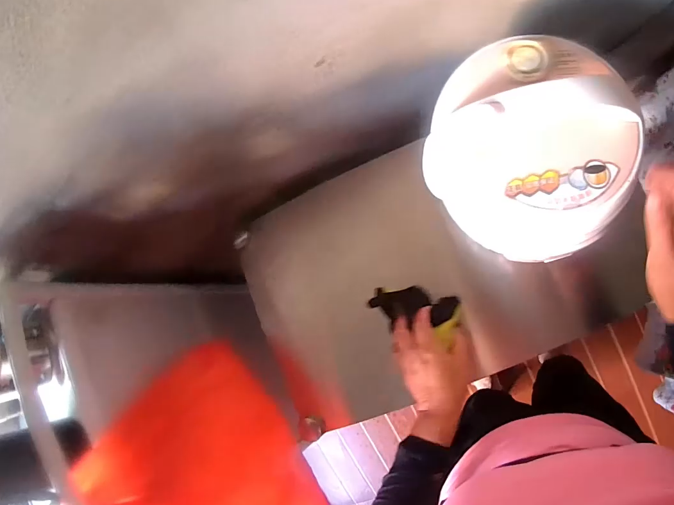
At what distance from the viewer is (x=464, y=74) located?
0.998ft

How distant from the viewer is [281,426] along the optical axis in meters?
0.506

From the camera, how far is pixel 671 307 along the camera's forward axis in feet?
0.716

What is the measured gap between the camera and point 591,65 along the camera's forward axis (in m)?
0.265

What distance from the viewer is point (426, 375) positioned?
414mm

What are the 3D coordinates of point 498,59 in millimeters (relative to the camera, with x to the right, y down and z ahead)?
(127, -167, 287)

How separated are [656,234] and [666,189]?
0.034 meters

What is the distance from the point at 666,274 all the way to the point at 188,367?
0.533 meters

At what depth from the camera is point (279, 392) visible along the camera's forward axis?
1.768 feet

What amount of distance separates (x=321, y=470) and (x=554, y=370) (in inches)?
36.40

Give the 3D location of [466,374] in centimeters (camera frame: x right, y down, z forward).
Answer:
(14.0, 13.8, 40.9)

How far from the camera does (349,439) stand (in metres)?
1.308

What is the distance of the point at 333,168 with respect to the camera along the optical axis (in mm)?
545

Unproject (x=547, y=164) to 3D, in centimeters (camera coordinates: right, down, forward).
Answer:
(16.1, -7.1, 27.1)

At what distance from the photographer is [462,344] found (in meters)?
0.438
